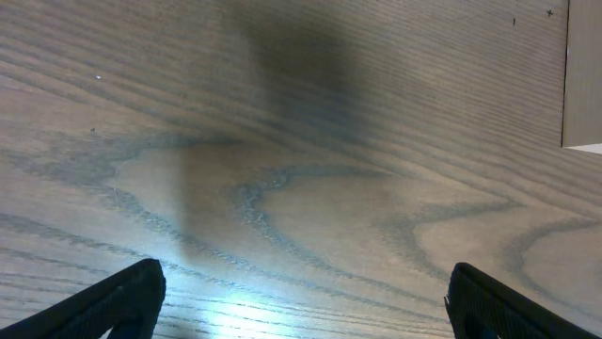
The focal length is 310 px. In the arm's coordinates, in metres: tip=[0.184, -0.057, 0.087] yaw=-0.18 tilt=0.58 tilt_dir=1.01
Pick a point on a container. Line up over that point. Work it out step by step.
Container: pixel (586, 76)
Spot straight below the gripper: (264, 235)
Error right in the image ≈ 0.242 m
Error up in the image ≈ 0.117 m
Image right, in the arm's axes = (cos(yaw), sin(yaw)) = (cos(-0.18), sin(-0.18)) = (0.984, -0.179)
Image up, in the arm's axes = (-sin(yaw), cos(yaw)) = (0.179, 0.984)
Move = error right × image right + error up × image up = 0.242 × (0.984, -0.179) + 0.117 × (0.179, 0.984) = (0.259, 0.072) m
Goal = tip + move = (0.184, -0.057) + (0.259, 0.072) = (0.443, 0.015) m
Length of the move = √(0.259² + 0.072²) = 0.269 m
Lined up before moving (within 0.02 m)? 0.269 ≥ 0.02, so no
